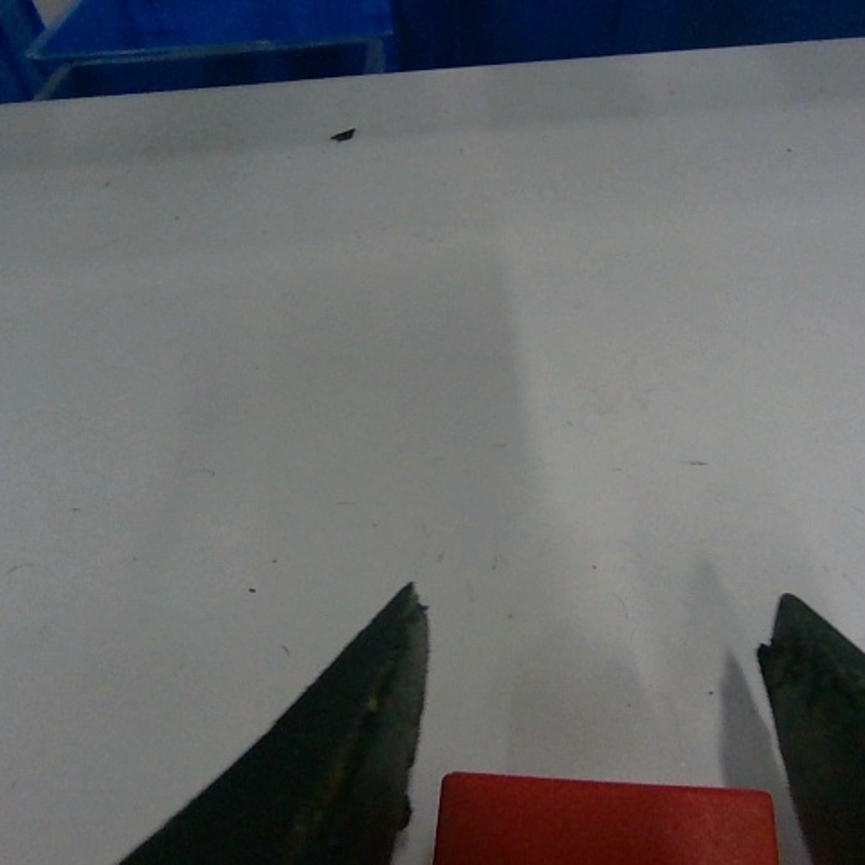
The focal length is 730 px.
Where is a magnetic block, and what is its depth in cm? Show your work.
Position in the image: (604, 820)
Opposite edges: (440, 819), (775, 819)
Apparent size = 775 - 440 = 335 px
Actual size ≈ 3.8 cm
Distance = focal length × actual size / apparent size = 730 × 3.8 / 335 = 8.3 cm
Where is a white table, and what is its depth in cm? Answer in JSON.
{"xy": [518, 363], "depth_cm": 15.4}
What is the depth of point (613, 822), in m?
0.080
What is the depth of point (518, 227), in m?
0.177
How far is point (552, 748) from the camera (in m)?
0.109
